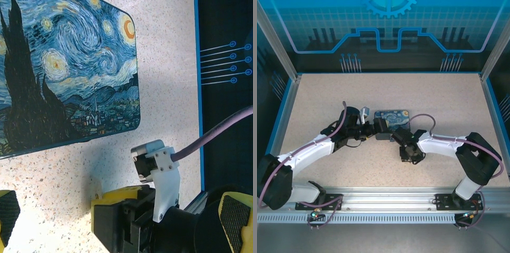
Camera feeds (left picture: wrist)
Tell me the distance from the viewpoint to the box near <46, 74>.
about 14.3 cm

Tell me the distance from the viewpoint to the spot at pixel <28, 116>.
about 13.2 cm

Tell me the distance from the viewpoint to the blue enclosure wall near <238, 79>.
about 64.7 cm

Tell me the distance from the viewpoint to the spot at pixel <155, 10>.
about 43.8 cm

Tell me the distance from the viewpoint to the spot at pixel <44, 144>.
about 14.2 cm

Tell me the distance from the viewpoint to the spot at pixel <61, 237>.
about 23.9 cm

